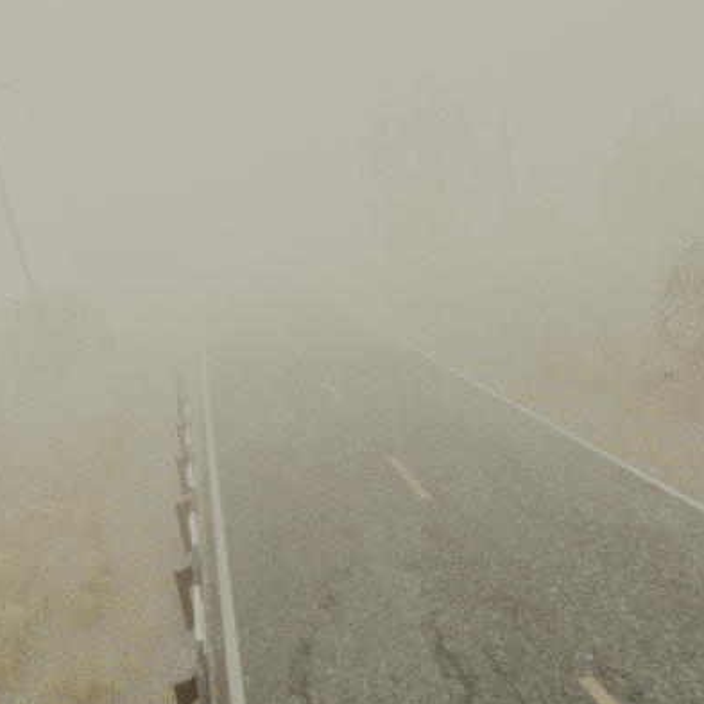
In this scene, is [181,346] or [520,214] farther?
[520,214]

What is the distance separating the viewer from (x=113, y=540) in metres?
10.4

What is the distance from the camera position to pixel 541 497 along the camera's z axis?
997 centimetres

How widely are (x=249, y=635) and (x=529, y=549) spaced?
4.12m

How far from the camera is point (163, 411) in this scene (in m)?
17.5

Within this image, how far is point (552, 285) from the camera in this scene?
86.7 ft

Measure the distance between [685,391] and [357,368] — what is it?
862 cm

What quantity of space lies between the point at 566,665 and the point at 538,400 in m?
8.78

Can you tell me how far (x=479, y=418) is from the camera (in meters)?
13.5

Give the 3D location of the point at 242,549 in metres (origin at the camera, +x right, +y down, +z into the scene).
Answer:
(-1.87, 3.30, 9.42)

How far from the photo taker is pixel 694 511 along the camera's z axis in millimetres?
9352

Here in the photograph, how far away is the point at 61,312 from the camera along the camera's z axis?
2293 cm

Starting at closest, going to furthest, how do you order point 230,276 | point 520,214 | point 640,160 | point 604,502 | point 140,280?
point 604,502, point 640,160, point 520,214, point 230,276, point 140,280

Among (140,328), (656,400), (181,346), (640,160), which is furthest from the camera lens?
(640,160)

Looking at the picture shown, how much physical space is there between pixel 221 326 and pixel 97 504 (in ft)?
57.6

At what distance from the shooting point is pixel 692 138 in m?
32.6

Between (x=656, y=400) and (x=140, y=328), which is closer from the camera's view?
(x=656, y=400)

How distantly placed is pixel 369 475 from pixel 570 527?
144 inches

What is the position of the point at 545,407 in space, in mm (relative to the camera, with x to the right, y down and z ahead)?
(4448, 1317, 14295)

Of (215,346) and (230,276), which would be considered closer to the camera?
(215,346)

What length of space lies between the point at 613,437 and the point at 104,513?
10.6 metres

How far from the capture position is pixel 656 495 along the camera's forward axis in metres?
9.86
